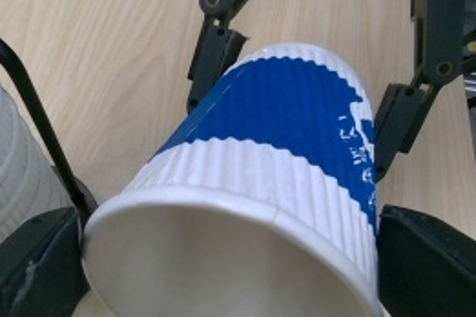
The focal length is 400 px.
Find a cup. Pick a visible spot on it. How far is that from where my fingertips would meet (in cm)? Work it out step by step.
Where the fingertips would meet: at (223, 230), depth: about 11.4 cm
Cup: at (225, 190), depth: about 6.9 cm
Forward = object depth - fingertip depth = 6.9 - 11.4 = -4.5 cm
Right of the fingertips: about -0.4 cm
Down from the fingertips: about -1.0 cm
Distance = sqrt(forward^2 + right^2 + down^2) = sqrt((-4.5)^2 + (-0.4)^2 + (-1.0)^2) = 4.6 cm
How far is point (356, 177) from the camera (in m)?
0.083
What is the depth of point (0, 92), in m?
0.139
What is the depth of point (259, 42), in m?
0.330
